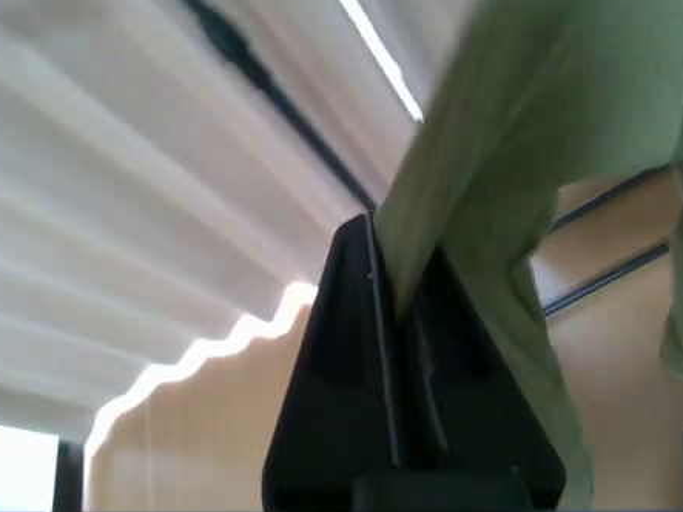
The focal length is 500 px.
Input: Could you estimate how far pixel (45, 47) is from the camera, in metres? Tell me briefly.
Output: Looking through the camera, pixel (45, 47) is about 0.671 m away.
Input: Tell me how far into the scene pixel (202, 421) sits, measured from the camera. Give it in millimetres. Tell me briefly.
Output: Along the camera's viewing axis, pixel (202, 421) is 1363 mm out.
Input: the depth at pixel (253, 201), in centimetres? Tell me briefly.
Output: Relative to the camera, pixel (253, 201) sits at a depth of 102.1 cm.
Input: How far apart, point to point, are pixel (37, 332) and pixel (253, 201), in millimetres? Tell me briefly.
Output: The vector from pixel (37, 332) to pixel (253, 201) has a length of 603 mm.
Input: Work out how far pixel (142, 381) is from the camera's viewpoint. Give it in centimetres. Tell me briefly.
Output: In this image, the depth of pixel (142, 381) is roughly 146.6 cm.
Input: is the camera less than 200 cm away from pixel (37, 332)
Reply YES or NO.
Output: YES
